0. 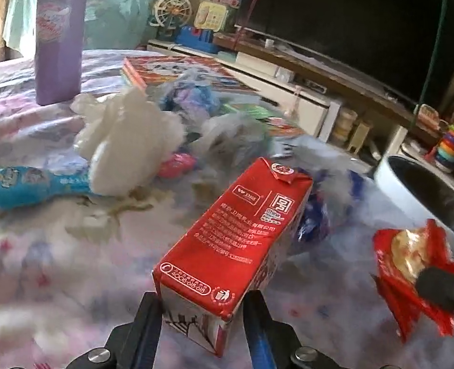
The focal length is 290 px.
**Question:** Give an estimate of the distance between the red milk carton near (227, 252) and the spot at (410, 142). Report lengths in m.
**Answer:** Approximately 1.405m

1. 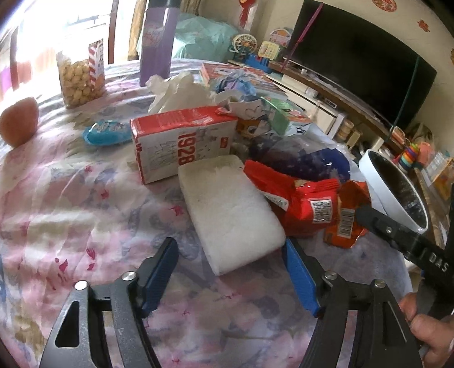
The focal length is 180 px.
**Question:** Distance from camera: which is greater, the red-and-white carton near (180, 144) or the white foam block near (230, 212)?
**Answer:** The red-and-white carton

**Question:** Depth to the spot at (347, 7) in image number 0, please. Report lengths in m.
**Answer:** Approximately 1.178m

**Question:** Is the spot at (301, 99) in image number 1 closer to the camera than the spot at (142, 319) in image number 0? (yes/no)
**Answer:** No

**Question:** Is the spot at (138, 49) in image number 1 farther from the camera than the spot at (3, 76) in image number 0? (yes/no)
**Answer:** Yes

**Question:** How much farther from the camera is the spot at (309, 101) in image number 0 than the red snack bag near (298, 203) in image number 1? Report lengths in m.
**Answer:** 1.170m

